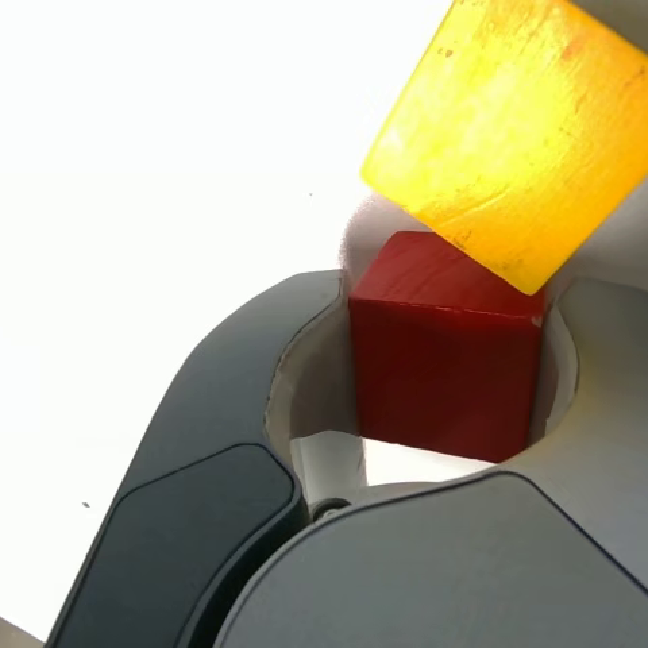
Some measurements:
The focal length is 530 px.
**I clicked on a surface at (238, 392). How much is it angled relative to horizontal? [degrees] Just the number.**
84

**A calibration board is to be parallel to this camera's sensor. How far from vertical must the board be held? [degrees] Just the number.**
51

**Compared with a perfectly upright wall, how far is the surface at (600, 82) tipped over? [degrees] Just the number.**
90

